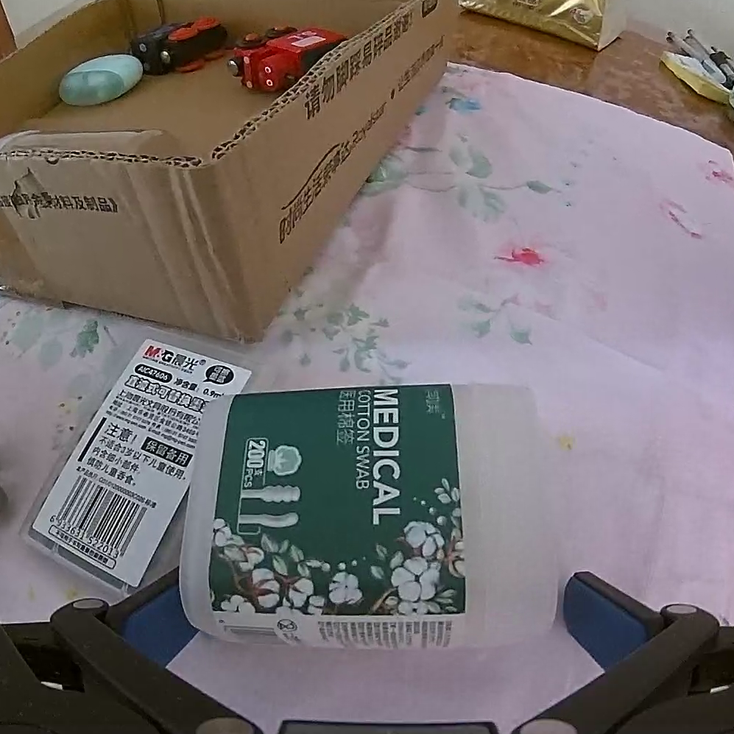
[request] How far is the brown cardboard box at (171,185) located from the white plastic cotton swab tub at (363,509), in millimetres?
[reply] 94 mm
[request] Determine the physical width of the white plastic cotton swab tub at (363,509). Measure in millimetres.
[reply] 82 mm
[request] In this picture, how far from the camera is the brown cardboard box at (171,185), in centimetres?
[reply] 12.1 cm
